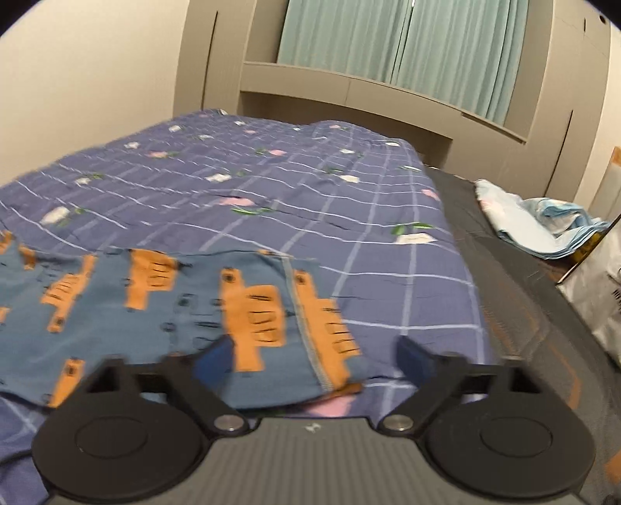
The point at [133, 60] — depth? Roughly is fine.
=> Depth: 110 centimeters.
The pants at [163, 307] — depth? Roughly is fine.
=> Depth: 20 centimeters.
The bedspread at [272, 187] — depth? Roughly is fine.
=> Depth: 43 centimeters.
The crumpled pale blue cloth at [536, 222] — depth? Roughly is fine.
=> Depth: 69 centimeters.
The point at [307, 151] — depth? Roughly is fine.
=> Depth: 67 centimeters.
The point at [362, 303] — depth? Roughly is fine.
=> Depth: 25 centimeters.
